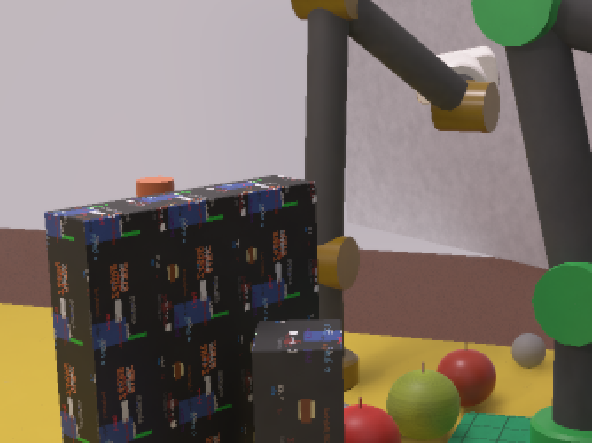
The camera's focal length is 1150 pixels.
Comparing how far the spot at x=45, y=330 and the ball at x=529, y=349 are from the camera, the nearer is the ball at x=529, y=349.
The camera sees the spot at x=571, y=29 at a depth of 1.019 metres.
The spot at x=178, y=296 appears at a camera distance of 0.842 metres.
